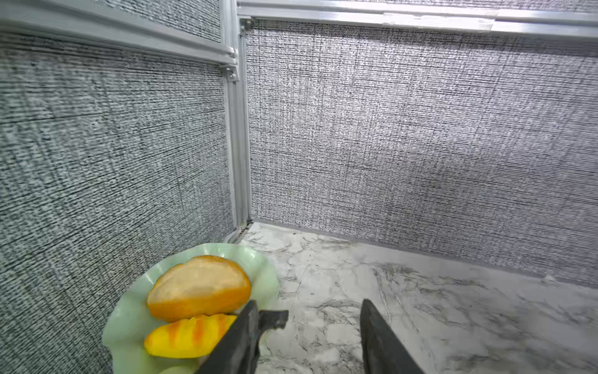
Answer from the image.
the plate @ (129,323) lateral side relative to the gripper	left
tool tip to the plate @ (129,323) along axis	0.114 metres
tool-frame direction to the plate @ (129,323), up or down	down
